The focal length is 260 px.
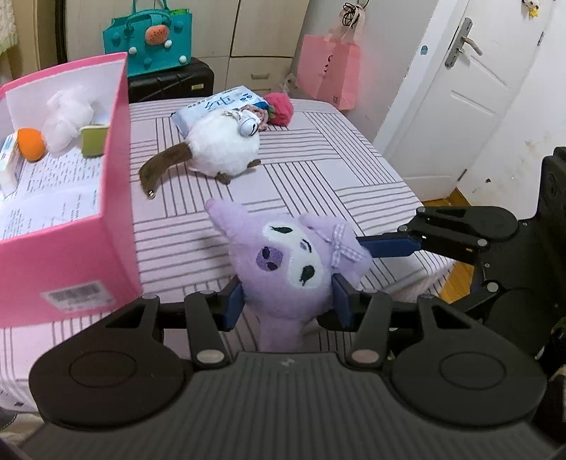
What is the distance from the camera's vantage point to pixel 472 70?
2.400 feet

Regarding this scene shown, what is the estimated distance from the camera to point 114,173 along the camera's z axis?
0.151 metres

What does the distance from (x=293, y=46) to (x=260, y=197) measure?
116.0cm

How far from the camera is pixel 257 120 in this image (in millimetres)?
286

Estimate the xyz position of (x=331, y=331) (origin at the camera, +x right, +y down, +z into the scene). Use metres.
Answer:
(0.038, 0.094, 0.204)

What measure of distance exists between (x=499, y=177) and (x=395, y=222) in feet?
4.835

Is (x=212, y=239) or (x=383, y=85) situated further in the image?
(x=383, y=85)

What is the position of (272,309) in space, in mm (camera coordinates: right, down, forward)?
(-8, 50, 140)

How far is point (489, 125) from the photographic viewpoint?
1.064m

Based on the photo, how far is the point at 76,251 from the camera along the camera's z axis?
0.337ft

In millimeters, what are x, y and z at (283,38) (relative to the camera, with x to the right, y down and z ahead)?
(-10, -851, 1036)

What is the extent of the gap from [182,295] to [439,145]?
49.22 inches

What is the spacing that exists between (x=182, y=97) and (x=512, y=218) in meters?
0.954

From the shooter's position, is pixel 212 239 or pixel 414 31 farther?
pixel 414 31

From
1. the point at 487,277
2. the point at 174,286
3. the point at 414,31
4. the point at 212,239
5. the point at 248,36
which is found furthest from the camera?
the point at 248,36

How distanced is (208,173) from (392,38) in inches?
32.12

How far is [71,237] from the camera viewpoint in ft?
0.313

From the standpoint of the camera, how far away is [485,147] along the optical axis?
123.1 cm

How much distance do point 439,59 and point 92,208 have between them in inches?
39.25

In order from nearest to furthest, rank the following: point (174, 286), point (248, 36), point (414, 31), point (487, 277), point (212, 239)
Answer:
1. point (487, 277)
2. point (174, 286)
3. point (212, 239)
4. point (414, 31)
5. point (248, 36)

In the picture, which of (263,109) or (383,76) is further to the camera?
(383,76)

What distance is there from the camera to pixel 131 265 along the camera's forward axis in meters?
0.167

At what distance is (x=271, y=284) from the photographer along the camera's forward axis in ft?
0.459
